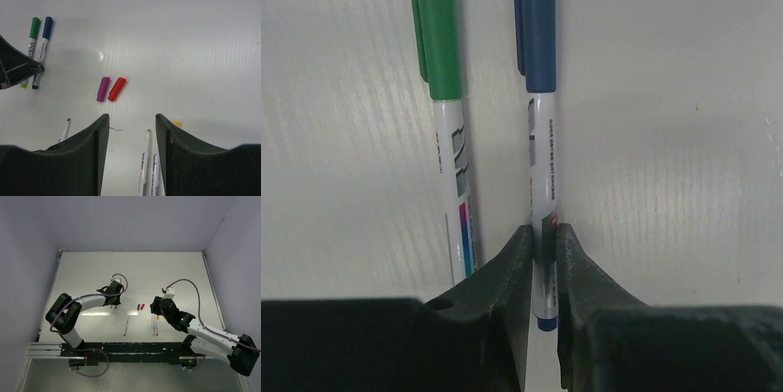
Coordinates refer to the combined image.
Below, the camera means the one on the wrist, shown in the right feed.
how far r the fingers from the green cap at (437, 31)
Give it in cm. No need to be exact. Just the number.
Answer: 8
What is the forward (approach-axis) distance from the jaw tips to the blue cap at (536, 26) in cm? No need to be exact. Just the number.
Answer: 4
hand lined up w/ the blue cap at (536, 26) to within 3 cm?
Answer: no
